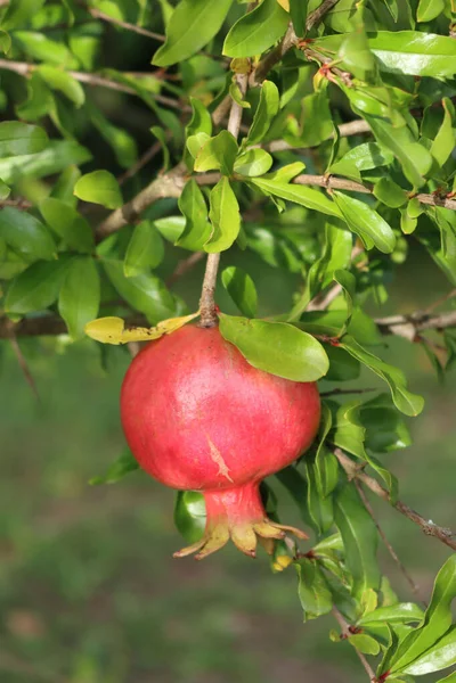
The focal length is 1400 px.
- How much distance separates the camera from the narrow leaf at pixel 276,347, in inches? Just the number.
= 21.3
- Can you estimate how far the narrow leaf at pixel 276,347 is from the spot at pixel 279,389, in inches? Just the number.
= 0.9
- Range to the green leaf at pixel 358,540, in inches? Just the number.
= 24.0
